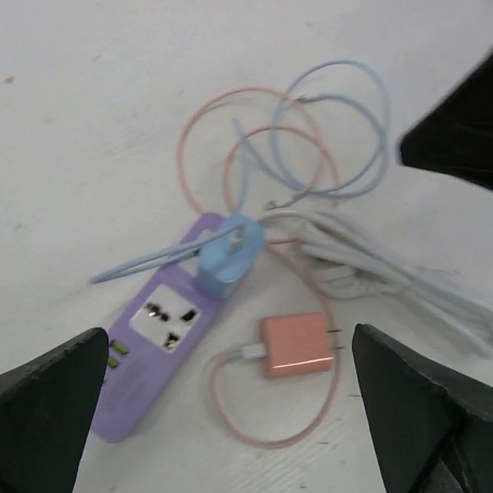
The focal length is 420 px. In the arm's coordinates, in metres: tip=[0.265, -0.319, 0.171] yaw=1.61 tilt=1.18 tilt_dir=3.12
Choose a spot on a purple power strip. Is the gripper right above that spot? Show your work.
Purple power strip: at (137, 377)
Where the gripper would land: (202, 371)
Gap right in the image ≈ -0.041 m
Gap up in the image ≈ -0.006 m
Image right, in the arm's axes = (cos(yaw), sin(yaw)) = (cos(1.61), sin(1.61)) = (-0.039, 0.999)
Image up, in the arm's axes = (-sin(yaw), cos(yaw)) = (-0.999, -0.039)
Move = gap right · image right + gap up · image up = -0.041 · (-0.039, 0.999) + (-0.006) · (-0.999, -0.039) = (0.008, -0.041) m
Target = tip + move = (0.265, -0.319) + (0.008, -0.041) = (0.273, -0.360) m
Length of the move = √(0.008² + (-0.041)²) = 0.042 m
Lined up (within 0.02 m)? 0.042 ≥ 0.02, so no
